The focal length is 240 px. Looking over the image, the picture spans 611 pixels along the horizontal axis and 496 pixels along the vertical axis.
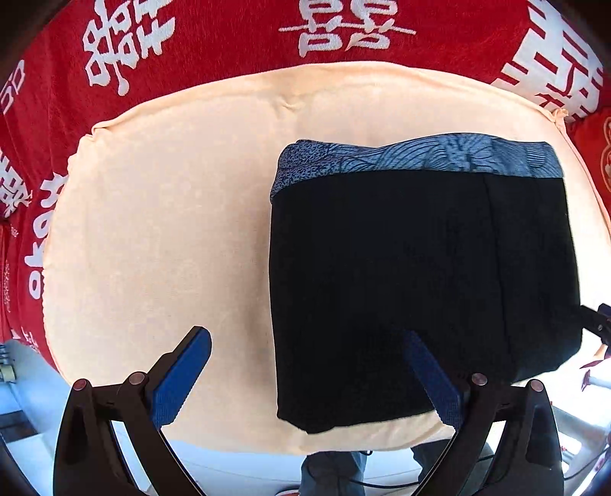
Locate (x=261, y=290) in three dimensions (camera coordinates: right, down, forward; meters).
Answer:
(-0.041, 0.026, 0.212)

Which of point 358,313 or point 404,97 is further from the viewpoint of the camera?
point 404,97

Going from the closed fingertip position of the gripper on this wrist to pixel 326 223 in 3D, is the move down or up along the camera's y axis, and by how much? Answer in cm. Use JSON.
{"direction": "up", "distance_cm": 5.9}

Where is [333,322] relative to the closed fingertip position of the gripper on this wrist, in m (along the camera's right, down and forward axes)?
(0.016, 0.000, 0.002)

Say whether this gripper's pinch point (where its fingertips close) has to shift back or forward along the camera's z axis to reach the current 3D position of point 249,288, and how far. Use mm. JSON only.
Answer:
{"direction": "forward", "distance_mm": 81}

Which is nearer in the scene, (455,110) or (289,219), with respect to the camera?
(289,219)

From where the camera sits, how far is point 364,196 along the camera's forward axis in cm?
14.4

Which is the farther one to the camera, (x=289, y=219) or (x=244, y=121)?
(x=244, y=121)

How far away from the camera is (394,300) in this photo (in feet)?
0.419

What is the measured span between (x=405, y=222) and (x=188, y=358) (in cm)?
13.8

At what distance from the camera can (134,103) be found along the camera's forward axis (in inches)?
10.04

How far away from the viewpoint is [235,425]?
199 millimetres

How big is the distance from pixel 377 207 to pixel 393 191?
0.053 feet

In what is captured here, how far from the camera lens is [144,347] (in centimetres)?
20.5

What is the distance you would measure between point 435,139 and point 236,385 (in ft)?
0.900

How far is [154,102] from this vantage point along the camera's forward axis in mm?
258

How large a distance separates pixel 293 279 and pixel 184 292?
0.437 feet

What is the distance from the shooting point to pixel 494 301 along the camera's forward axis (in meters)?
0.115

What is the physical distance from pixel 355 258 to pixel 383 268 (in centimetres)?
1.8

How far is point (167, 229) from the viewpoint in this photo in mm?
224

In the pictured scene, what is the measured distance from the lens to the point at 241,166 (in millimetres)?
235

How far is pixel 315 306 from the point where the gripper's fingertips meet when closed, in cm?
1.2

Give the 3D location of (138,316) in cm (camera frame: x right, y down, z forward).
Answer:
(-18.8, 6.1, 20.9)

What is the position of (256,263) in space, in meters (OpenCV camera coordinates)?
(-0.047, 0.001, 0.216)

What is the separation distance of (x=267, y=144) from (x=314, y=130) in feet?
0.189
